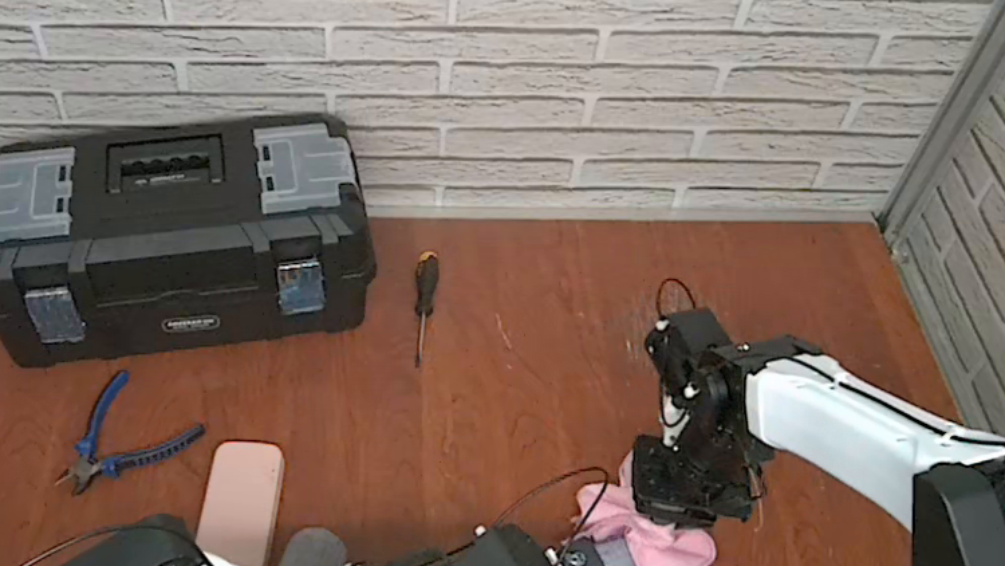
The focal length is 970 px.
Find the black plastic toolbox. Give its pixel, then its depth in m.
(249, 230), 0.971 m
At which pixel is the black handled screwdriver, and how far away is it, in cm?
(426, 268), 114.9 cm
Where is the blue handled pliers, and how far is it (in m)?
(87, 467), 0.983 m
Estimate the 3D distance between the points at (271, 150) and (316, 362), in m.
0.238
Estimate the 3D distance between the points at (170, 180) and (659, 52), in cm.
56.0
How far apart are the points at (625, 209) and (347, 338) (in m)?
0.423
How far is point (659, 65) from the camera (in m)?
1.102
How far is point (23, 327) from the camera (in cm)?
98.9
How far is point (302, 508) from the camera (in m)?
0.976
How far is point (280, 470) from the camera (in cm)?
98.5
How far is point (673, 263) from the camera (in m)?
1.190
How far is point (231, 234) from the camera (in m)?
0.972
